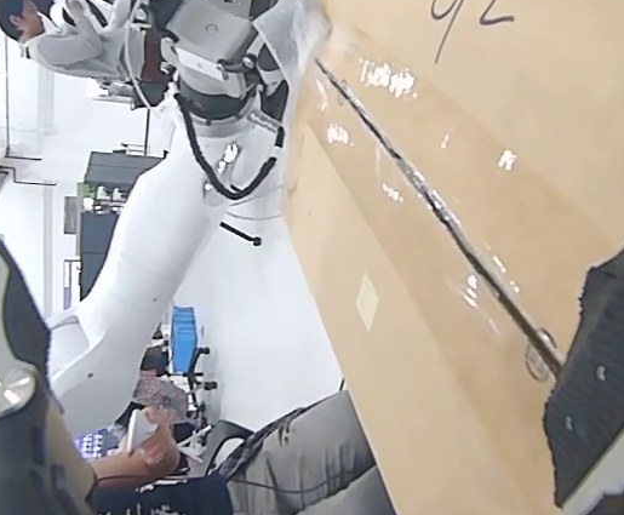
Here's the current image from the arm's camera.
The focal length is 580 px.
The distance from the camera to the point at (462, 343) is 7.1 inches.
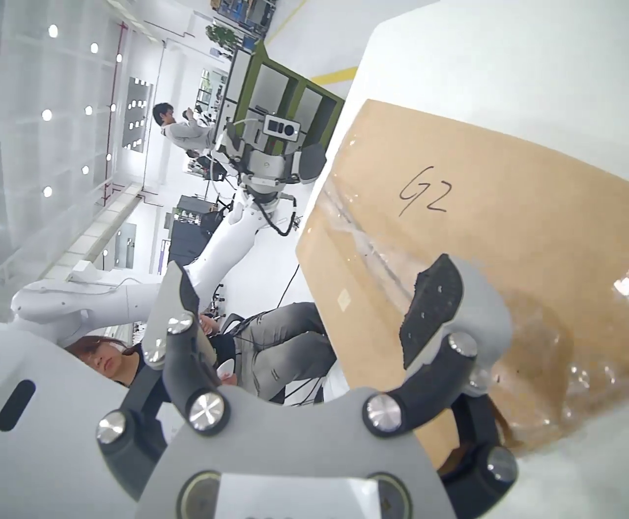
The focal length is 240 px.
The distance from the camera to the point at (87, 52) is 168.6 inches.
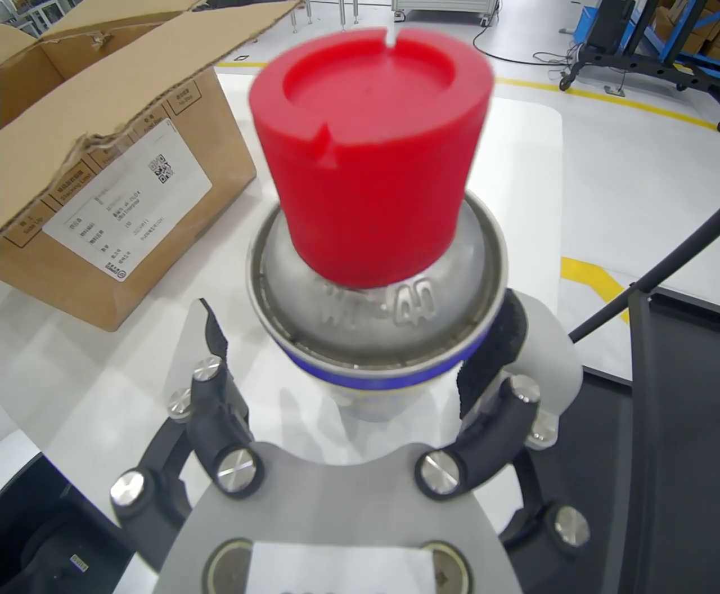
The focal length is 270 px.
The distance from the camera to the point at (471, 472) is 2.3 inches.
